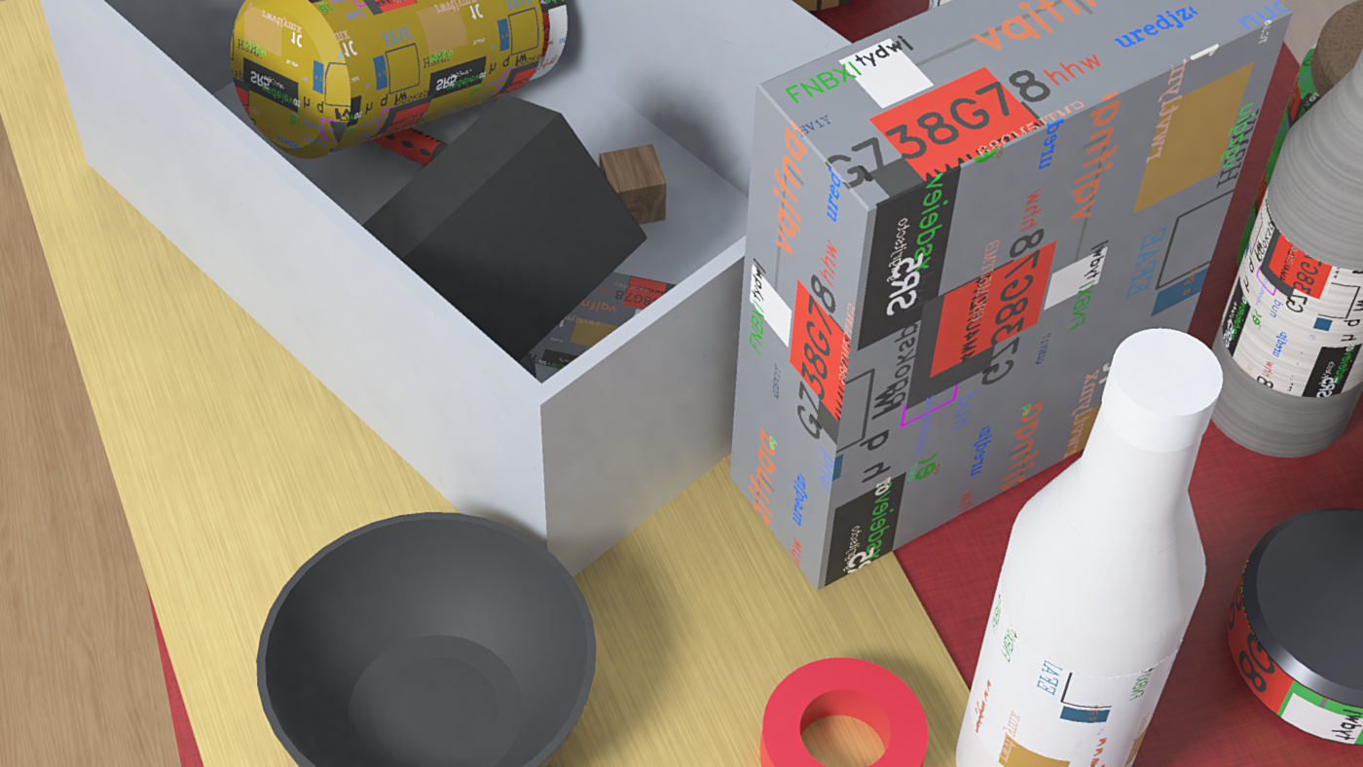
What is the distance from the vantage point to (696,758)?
78.3 cm

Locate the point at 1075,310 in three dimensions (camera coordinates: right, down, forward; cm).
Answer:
(13.9, -2.6, 77.6)

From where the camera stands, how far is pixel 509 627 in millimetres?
799

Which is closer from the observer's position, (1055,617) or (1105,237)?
(1055,617)

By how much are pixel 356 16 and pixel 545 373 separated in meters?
0.159

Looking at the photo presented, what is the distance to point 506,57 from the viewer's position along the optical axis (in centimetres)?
92.0

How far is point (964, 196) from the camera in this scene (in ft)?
2.225

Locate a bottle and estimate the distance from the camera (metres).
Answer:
[1099,575], 0.645 metres

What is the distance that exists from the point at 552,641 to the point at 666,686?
0.152ft

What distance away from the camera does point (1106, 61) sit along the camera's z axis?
2.273ft

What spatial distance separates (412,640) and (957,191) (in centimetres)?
27.2

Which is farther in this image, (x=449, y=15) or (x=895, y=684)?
(x=449, y=15)

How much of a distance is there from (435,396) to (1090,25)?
267 mm

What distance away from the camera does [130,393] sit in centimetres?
87.5

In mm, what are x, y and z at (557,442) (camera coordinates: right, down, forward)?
(-43, 20, 752)

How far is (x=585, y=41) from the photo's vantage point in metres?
0.969

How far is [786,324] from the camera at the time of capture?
0.744 m

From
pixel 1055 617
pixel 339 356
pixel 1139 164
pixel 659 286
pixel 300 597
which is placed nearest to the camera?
pixel 1055 617
